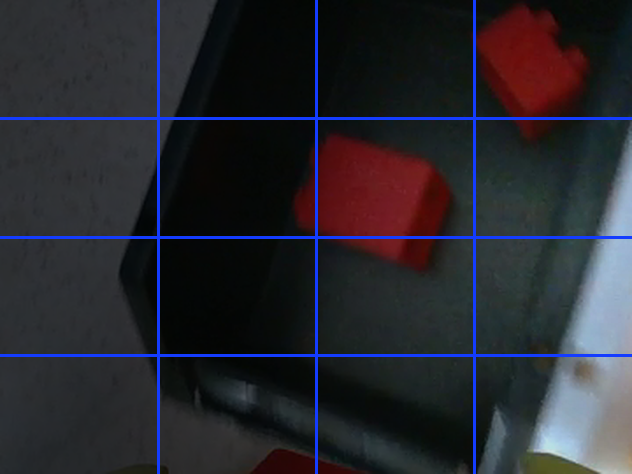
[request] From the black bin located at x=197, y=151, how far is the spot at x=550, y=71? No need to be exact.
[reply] Approx. 4in.
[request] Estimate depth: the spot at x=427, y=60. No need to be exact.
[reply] Approx. 10in.
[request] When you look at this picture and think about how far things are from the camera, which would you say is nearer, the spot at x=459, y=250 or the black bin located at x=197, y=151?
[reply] The black bin located at x=197, y=151.
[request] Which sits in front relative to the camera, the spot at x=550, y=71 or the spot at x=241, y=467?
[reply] The spot at x=550, y=71.
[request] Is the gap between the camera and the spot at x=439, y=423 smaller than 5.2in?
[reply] No.
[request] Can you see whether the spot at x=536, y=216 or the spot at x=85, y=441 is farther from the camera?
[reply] The spot at x=85, y=441.
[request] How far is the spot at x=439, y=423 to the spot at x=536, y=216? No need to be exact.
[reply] Approx. 3in.
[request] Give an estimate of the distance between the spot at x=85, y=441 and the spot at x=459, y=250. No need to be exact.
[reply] Approx. 7in.
